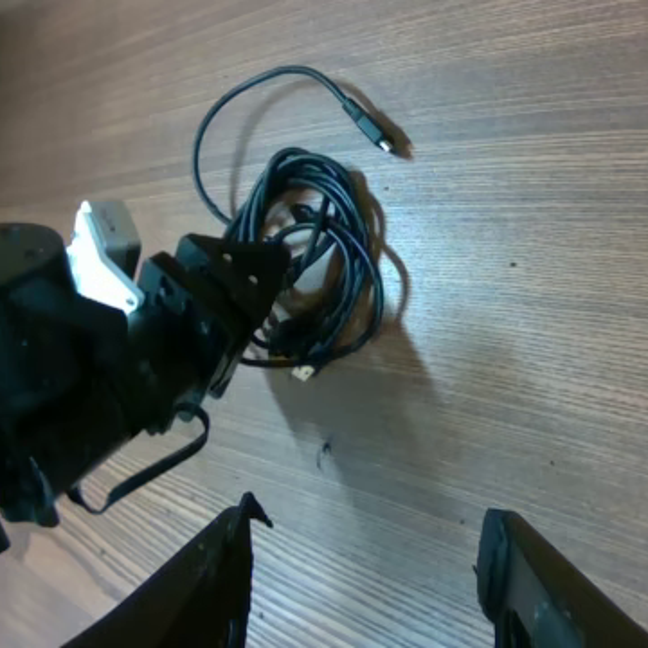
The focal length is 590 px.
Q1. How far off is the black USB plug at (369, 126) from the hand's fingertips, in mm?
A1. 345 mm.

